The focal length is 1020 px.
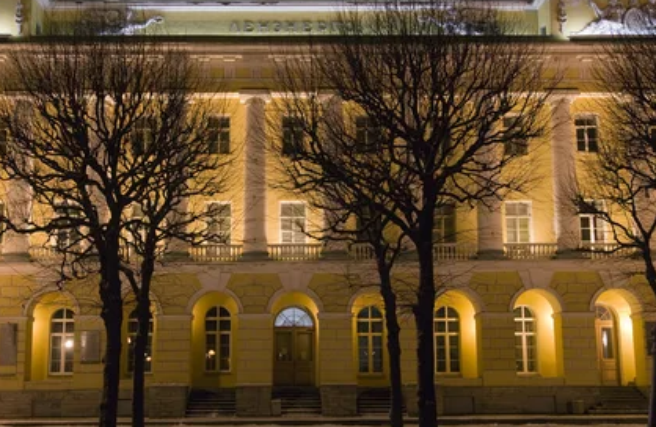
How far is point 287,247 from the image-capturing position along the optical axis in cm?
4403

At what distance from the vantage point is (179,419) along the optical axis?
39771mm

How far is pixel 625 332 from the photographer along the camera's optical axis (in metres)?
45.6

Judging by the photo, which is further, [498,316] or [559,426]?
[498,316]

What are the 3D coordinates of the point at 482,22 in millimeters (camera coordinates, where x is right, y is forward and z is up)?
(4645, 30724, 5733)

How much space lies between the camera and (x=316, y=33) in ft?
150

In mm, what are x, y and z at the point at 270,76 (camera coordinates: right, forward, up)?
(-2537, 45042, 6082)

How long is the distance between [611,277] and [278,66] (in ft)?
55.3

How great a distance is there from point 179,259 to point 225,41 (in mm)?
9824

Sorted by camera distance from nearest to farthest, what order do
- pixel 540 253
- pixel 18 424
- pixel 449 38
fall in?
pixel 449 38
pixel 18 424
pixel 540 253

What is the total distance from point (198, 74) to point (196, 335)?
11385mm

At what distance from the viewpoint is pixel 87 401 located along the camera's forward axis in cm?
4203

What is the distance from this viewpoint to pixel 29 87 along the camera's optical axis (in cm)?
2837

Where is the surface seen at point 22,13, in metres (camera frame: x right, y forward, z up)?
(-13.55, 44.82, 8.88)

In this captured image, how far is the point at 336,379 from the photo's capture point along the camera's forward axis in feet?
140

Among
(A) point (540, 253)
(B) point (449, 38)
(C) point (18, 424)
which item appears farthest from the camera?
(A) point (540, 253)

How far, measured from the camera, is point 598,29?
46.0m

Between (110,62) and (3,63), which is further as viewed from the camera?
(3,63)

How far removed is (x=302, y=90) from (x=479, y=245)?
44.6 ft

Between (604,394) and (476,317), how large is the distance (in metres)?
6.15

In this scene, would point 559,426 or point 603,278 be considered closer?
point 559,426

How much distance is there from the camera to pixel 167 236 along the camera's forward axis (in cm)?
3095

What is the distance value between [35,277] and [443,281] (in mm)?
17285
